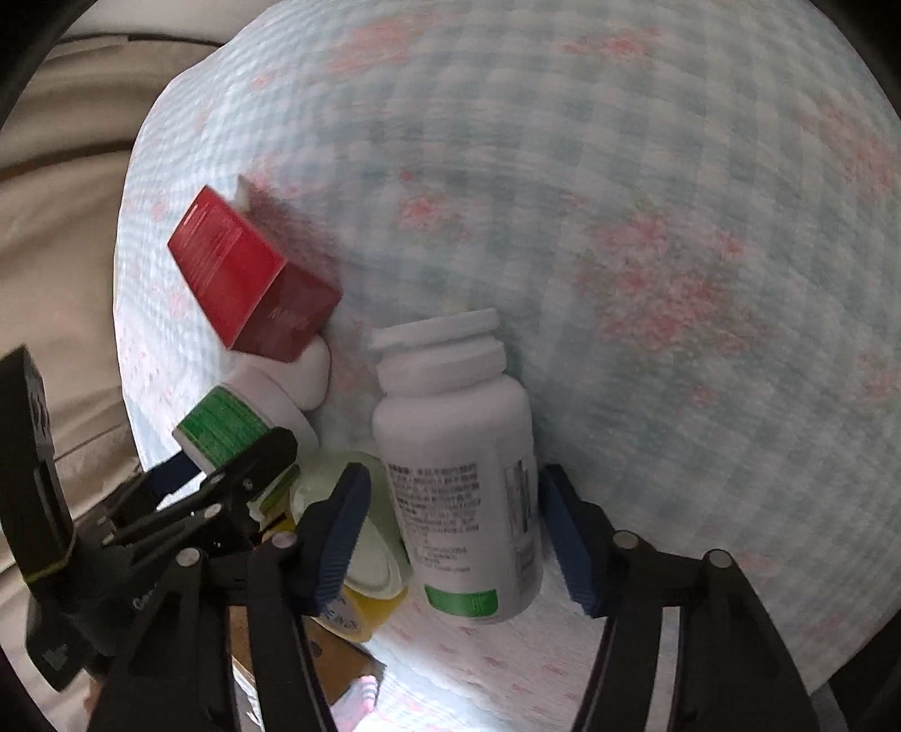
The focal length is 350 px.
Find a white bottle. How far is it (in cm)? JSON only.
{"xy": [456, 450], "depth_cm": 8.7}
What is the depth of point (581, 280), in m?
0.092
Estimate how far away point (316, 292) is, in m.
0.124
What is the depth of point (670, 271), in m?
0.080
